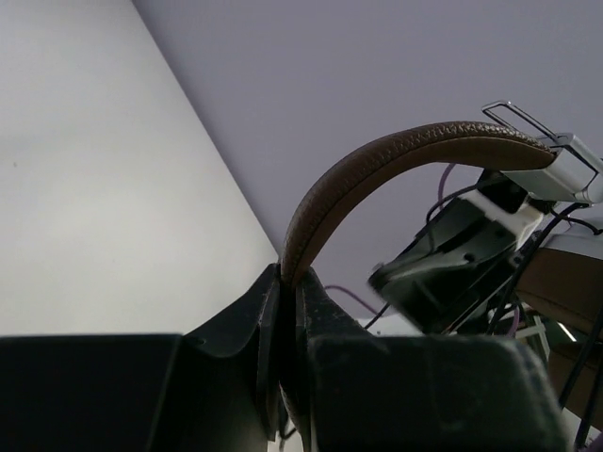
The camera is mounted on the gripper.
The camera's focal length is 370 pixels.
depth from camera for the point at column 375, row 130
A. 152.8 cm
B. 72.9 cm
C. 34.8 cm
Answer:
B.
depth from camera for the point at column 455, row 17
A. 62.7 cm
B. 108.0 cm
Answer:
A.
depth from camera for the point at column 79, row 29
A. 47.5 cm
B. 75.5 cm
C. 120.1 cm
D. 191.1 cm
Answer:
A.
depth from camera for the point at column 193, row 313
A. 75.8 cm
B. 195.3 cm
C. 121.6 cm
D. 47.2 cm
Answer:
D.
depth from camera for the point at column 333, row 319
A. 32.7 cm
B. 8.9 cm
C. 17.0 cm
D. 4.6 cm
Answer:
B.
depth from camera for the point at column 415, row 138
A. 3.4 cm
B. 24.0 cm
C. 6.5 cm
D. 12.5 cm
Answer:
D.
